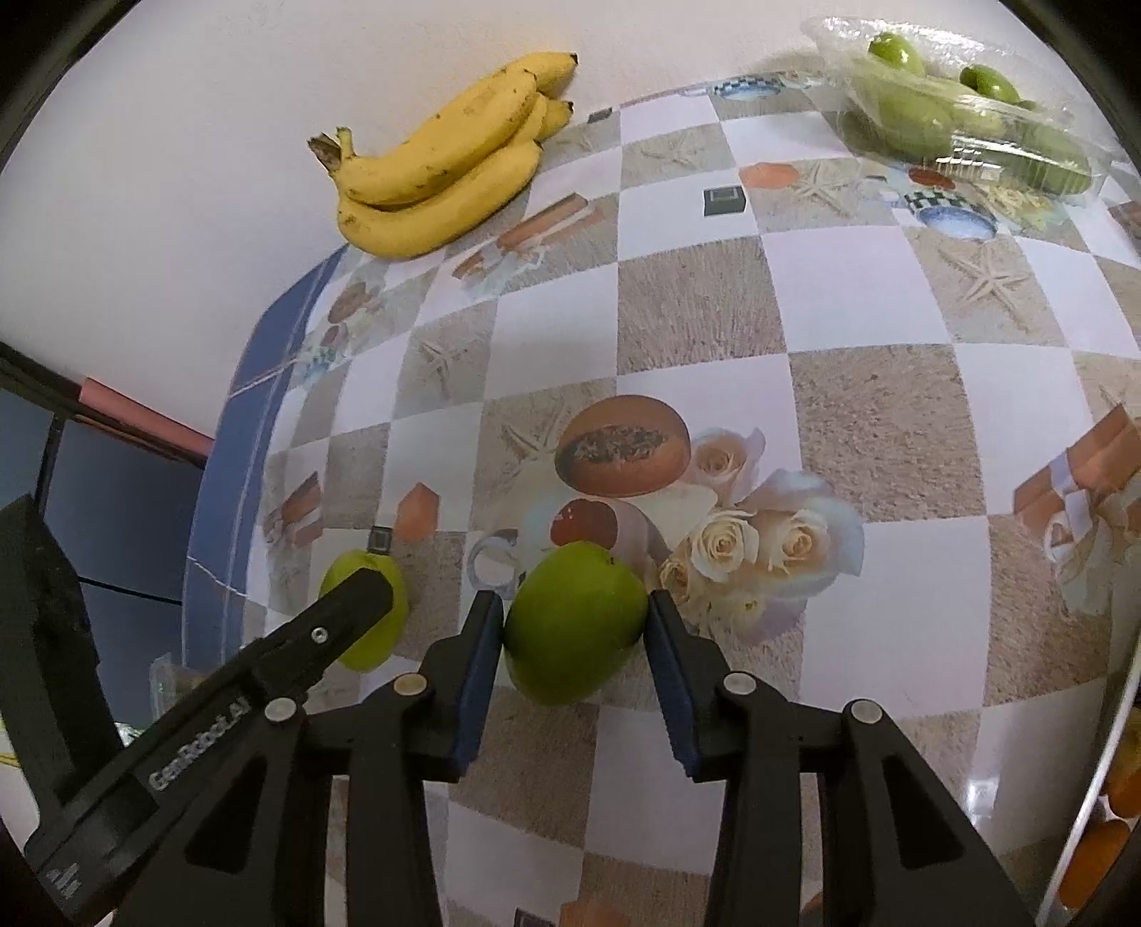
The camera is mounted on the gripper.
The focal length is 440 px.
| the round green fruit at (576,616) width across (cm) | 3.7 |
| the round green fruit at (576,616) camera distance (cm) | 11.1 |
